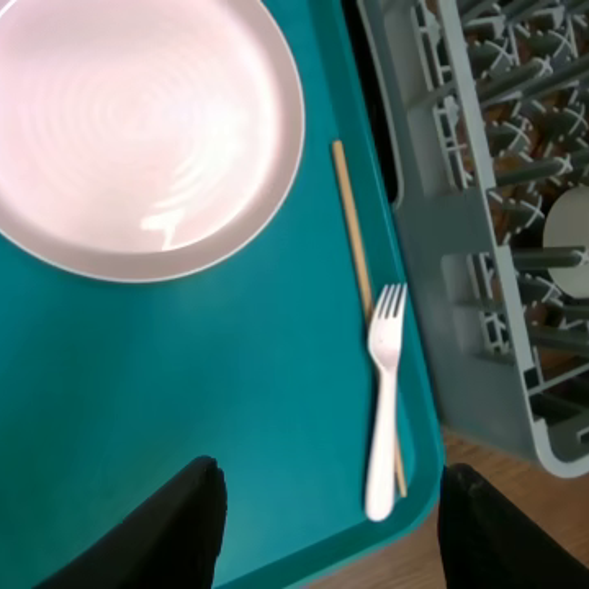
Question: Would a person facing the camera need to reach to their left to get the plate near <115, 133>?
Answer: no

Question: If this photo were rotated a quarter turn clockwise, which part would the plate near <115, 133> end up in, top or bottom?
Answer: top

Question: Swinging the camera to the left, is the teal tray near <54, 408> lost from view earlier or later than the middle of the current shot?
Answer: later

